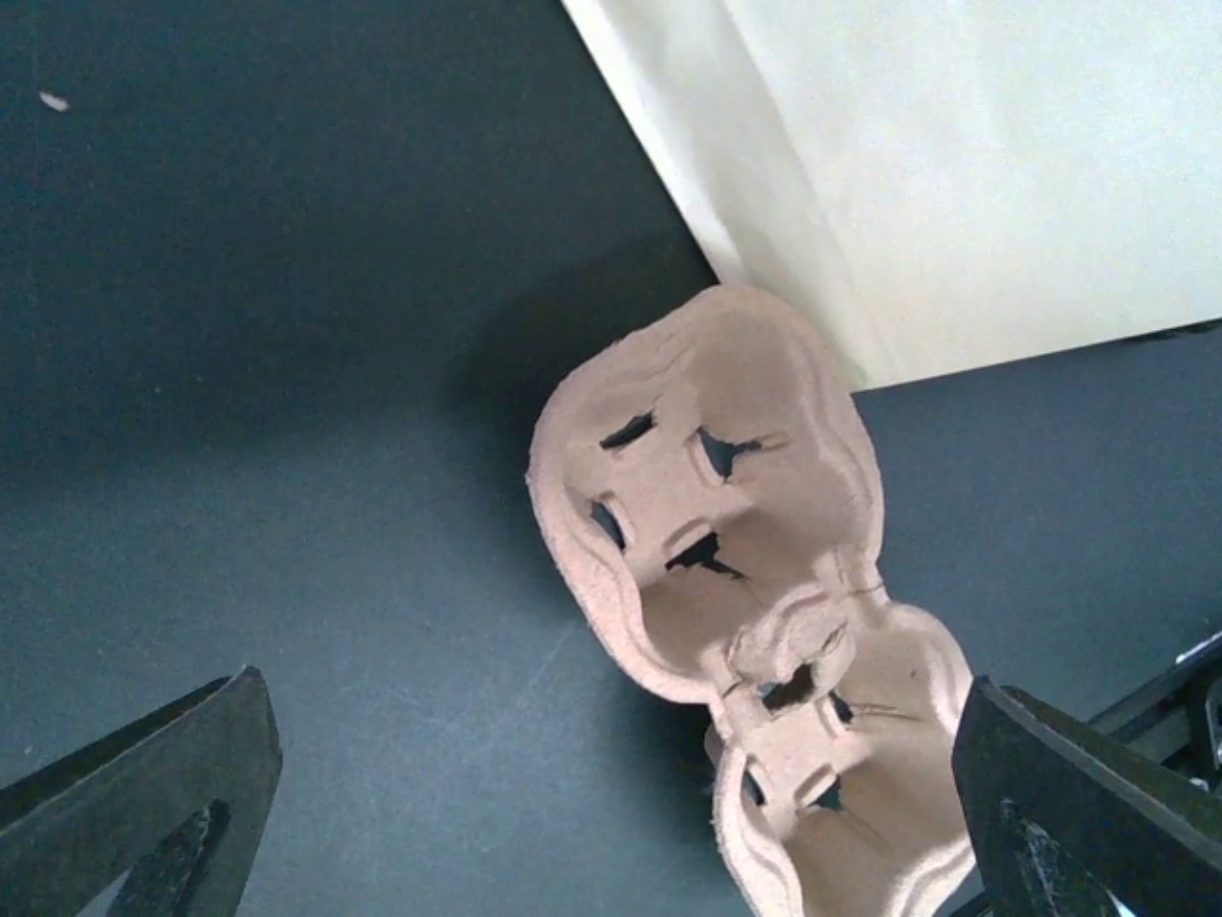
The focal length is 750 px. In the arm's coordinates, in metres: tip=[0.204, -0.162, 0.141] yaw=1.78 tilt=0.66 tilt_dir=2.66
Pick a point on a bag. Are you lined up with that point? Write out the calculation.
Bag: at (955, 172)
Spot straight below the gripper: (412, 598)
Error right in the image ≈ 0.107 m
Error up in the image ≈ 0.107 m
Image right, in the arm's axes = (cos(yaw), sin(yaw)) = (cos(1.78), sin(1.78)) = (-0.208, 0.978)
Image up, in the arm's axes = (-sin(yaw), cos(yaw)) = (-0.978, -0.208)
Move = error right × image right + error up × image up = 0.107 × (-0.208, 0.978) + 0.107 × (-0.978, -0.208) = (-0.127, 0.082) m
Target = tip + move = (0.204, -0.162) + (-0.127, 0.082) = (0.077, -0.080) m
Distance to move = √((-0.127)² + 0.082²) = 0.151 m
Lined up (within 0.02 m)? 0.151 ≥ 0.02, so no
